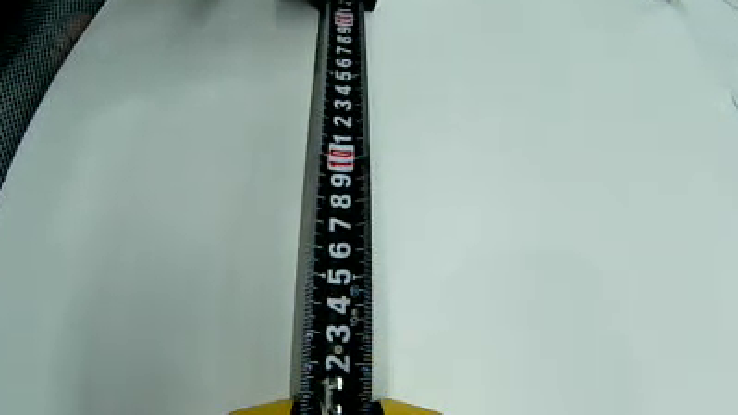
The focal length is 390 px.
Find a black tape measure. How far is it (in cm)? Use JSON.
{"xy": [335, 330], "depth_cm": 11.9}
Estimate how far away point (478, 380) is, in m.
0.132
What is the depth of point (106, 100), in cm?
19.6
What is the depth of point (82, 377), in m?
0.127
